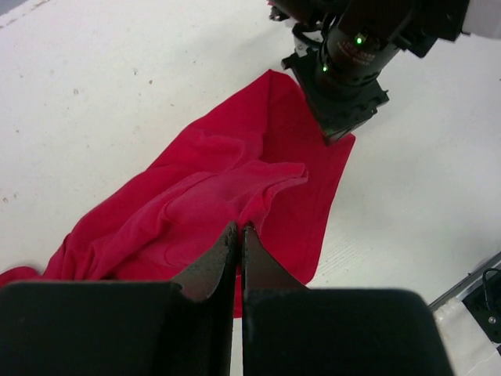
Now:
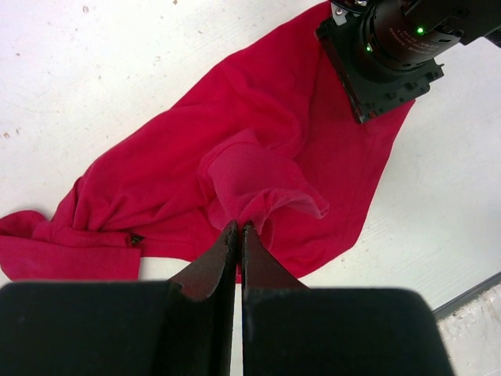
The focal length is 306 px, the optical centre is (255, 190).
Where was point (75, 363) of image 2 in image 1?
on the gripper
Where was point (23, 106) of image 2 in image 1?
[20, 173]
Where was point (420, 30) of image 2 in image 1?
moved
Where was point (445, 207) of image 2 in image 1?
[391, 238]
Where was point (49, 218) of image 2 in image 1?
[41, 272]
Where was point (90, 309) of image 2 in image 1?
on the gripper
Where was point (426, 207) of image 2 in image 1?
[374, 240]
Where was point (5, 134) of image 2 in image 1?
[4, 199]
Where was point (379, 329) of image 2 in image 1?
on the gripper
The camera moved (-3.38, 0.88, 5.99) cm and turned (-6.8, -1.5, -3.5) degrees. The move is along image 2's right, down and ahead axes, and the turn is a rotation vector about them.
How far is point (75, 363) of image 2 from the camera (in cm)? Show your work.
In image 1: it moves with the camera, so can't triangulate
Depth ≈ 2.8 cm
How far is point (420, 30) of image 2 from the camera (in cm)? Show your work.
In image 1: it moved, so can't triangulate
Depth ≈ 16.9 cm
